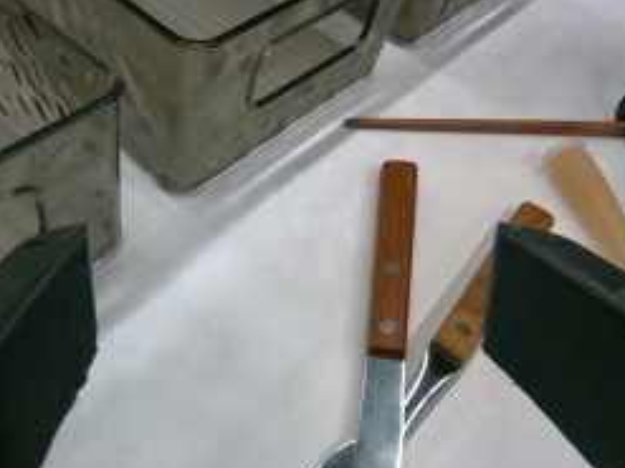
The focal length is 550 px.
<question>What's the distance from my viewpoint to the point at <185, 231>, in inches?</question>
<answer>8.6 inches</answer>
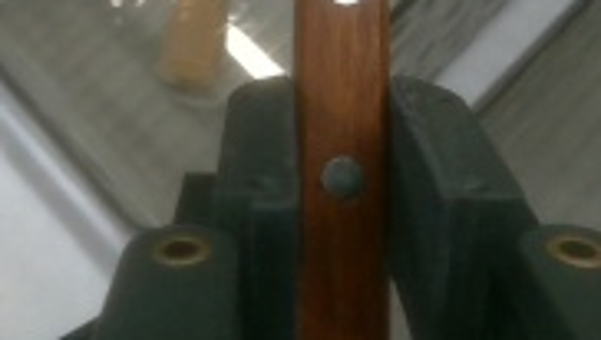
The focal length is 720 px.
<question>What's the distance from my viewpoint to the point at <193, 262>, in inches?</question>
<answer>2.5 inches</answer>
